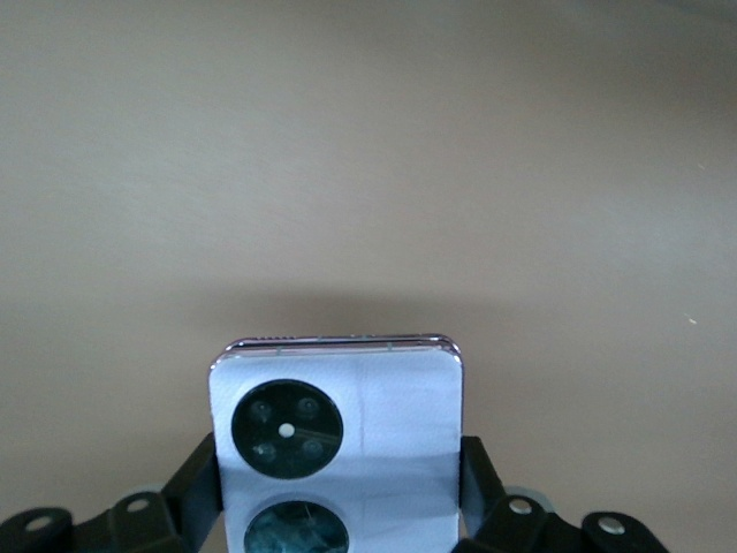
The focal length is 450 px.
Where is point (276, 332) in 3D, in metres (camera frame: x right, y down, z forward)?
(-0.070, 0.037, 0.326)

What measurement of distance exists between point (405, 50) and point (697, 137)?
257 mm

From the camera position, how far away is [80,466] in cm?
31.1

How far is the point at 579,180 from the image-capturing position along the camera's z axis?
0.356 m

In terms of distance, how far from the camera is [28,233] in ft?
0.959

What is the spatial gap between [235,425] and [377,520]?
5.3cm

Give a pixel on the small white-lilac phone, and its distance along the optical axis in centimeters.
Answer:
(341, 415), 13.0 centimeters

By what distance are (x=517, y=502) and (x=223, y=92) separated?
30.2 cm

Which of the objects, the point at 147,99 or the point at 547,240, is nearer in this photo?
the point at 147,99

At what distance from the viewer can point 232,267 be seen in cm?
31.7

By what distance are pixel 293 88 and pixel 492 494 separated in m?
0.288

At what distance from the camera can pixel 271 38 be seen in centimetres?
30.6

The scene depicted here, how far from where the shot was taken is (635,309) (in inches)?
14.80

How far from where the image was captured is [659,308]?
1.246 feet

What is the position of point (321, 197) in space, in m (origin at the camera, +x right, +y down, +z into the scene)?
(-0.036, -0.061, 0.323)

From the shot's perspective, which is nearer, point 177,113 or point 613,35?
point 177,113

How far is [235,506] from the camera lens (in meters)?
0.135

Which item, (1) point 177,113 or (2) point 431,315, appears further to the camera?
(2) point 431,315
